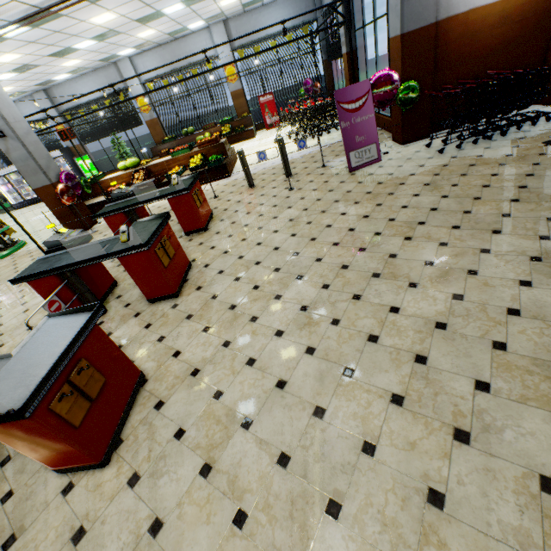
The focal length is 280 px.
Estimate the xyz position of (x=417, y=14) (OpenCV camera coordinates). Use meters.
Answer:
(2.87, -5.30, 5.59)

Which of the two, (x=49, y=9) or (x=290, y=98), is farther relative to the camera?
(x=290, y=98)

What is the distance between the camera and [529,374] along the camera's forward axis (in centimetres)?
206

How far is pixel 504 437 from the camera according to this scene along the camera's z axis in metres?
1.80

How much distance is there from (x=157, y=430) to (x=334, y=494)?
1643 millimetres

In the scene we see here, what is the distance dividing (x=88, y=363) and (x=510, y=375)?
3.39 meters

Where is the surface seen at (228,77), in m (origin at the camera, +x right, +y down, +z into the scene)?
(-2.46, -10.34, 14.42)

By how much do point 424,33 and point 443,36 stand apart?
594 millimetres

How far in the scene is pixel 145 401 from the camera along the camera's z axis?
2824 mm

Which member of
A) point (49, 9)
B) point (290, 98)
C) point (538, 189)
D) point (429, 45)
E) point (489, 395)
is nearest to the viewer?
point (489, 395)

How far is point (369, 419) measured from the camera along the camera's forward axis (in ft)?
6.92

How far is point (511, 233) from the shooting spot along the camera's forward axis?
3.32 m

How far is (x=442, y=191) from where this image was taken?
181 inches

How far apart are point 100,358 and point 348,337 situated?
236 cm

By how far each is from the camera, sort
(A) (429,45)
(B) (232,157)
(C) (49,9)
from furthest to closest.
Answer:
(B) (232,157)
(C) (49,9)
(A) (429,45)

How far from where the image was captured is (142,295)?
15.0ft

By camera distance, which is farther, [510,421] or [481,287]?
[481,287]

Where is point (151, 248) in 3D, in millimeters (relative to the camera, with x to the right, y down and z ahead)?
(-1691, -369, 3744)

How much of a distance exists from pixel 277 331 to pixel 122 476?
184 cm

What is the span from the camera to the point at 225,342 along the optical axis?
318 cm

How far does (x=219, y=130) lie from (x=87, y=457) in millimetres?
15978

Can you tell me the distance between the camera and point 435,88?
6.53 m

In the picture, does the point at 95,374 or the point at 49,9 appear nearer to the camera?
the point at 95,374
